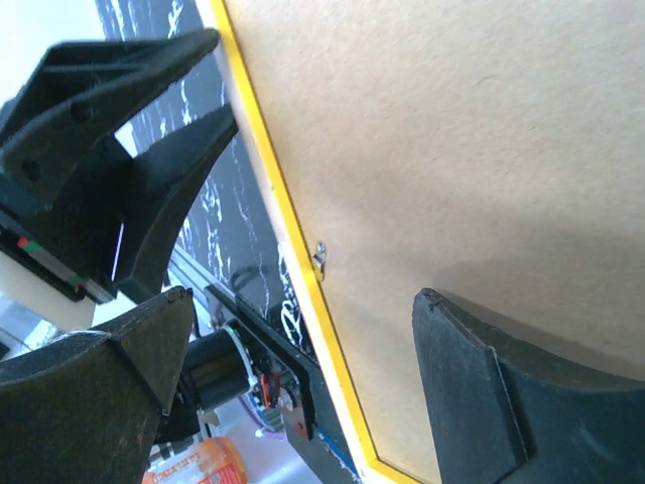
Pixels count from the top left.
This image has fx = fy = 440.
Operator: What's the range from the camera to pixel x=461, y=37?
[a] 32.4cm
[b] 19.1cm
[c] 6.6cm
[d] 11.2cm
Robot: d
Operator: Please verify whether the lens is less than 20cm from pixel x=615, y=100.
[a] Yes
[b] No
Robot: a
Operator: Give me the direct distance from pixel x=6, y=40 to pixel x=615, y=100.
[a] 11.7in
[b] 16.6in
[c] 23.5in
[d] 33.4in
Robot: c
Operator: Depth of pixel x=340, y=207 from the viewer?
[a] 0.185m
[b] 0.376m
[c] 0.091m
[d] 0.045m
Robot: a
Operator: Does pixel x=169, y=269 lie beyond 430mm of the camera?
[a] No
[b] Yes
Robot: b
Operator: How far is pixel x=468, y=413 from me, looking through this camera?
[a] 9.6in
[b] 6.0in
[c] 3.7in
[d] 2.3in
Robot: c
